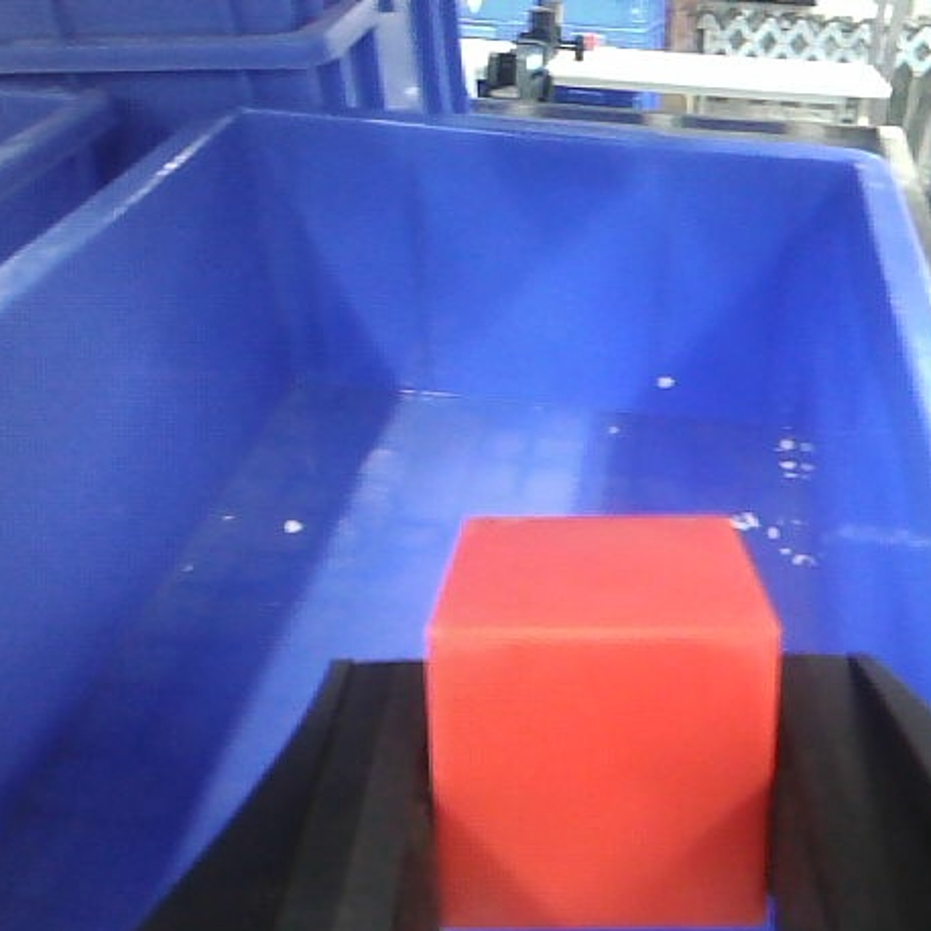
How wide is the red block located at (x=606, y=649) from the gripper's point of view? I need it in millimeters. 34 mm
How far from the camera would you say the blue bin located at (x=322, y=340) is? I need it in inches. 23.9 in
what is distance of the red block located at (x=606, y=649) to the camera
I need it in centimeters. 9.7 cm
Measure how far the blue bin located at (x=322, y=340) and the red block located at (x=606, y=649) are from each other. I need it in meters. 0.544 m
